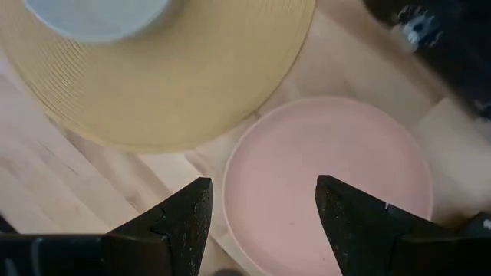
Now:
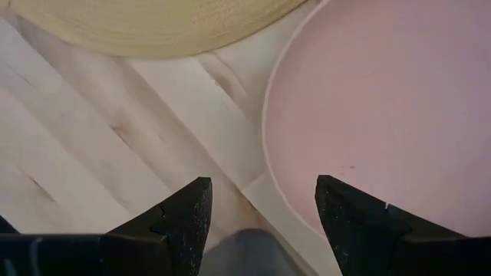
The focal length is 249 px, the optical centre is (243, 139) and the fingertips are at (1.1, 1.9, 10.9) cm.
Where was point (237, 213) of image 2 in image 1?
[214, 257]
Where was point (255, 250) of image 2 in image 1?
out of view
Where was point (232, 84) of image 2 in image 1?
[206, 169]
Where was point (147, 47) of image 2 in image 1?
[150, 146]
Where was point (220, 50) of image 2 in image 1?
[197, 147]
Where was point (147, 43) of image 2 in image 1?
[150, 144]
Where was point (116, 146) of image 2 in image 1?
[129, 210]
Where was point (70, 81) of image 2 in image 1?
[99, 169]
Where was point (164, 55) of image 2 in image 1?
[161, 151]
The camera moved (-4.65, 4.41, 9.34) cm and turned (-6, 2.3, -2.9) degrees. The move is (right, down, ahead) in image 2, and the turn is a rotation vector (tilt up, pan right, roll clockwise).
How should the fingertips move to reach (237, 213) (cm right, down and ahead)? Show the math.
Same point in image 1: (214, 257)
Lens distortion: small
Without the rotation = (214, 257) rotated by (6, -2.3, 2.9) degrees = (200, 225)
Disparity in x = 200 - 237 = -37 px
Pixels from centre = 200 - 243 = -43 px
Depth = (focal length * move right - pixels from centre * move ahead) / disparity = (249 * (-4.65) - (-43) * 9.34) / (-37) = (-1157.85 - (-401.62)) / (-37) = -756.23 / (-37) = 20.4 cm
Right of the camera = (x - centre x) * depth / focal length = (237 - 243) * 20.4 / 249 = -0.5 cm
Down from the camera = (y - centre y) * depth / focal length = (213 - 139) * 20.4 / 249 = 6.1 cm
Offset = (right, down, depth) - fingertips = (-0.5, 6.1, 20.4) - (1.1, 1.9, 10.9) = (-1.6, 4.2, 9.5) cm
Between the fingers? no
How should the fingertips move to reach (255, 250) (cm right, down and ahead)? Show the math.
Same point in image 1: out of view, so can't triangulate
Depth by eye ~ 20.9 cm
Right of the camera = (x - centre x) * depth / focal length = (255 - 243) * 20.9 / 249 = 1.0 cm
Down from the camera = (y - centre y) * depth / focal length = (250 - 139) * 20.9 / 249 = 9.3 cm
Offset = (right, down, depth) - fingertips = (1.0, 9.3, 20.9) - (1.1, 1.9, 10.9) = (-0.1, 7.4, 10.0) cm
Between the fingers? no
